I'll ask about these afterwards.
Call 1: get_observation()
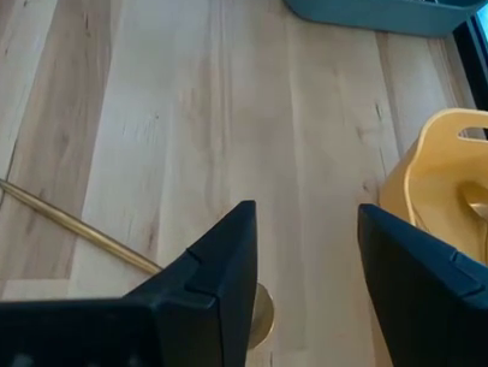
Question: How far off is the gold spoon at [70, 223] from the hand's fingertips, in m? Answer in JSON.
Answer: {"value_m": 0.173}

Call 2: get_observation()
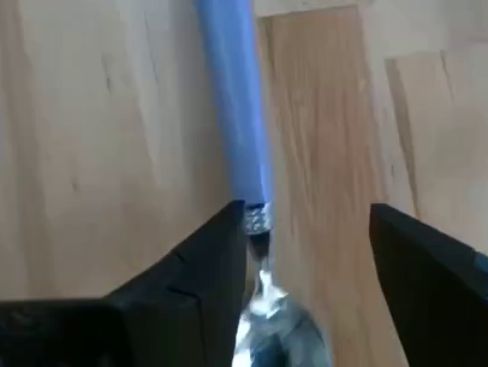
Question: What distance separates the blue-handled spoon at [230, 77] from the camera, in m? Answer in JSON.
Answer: {"value_m": 0.122}

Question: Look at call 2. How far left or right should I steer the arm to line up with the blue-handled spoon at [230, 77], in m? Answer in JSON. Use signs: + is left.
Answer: {"left_m": 0.027}

